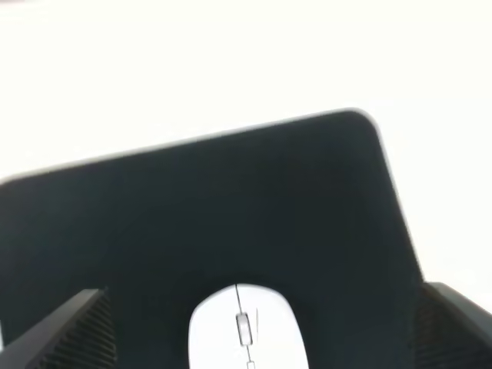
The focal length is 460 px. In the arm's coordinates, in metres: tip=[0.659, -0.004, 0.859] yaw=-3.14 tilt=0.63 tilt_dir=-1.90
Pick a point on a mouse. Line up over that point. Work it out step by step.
Mouse: at (243, 327)
Going straight down, the gripper lands at: (203, 289)
Error right in the picture ≈ 0.020 m
Error up in the picture ≈ -0.019 m
Picture right, in the arm's axes = (cos(yaw), sin(yaw)) = (cos(-3.14), sin(-3.14)) = (-1.000, -0.002)
Picture up, in the arm's axes = (-sin(yaw), cos(yaw)) = (0.002, -1.000)
Move = error right × picture right + error up × picture up = 0.020 × (-1.000, -0.002) + (-0.019) × (0.002, -1.000) = (-0.020, 0.019) m
Goal = tip + move = (0.659, -0.004) + (-0.020, 0.019) = (0.639, 0.015) m
Distance to move = √((-0.020)² + 0.019²) = 0.028 m
Lined up before moving (within 0.02 m)? 0.028 ≥ 0.02, so no
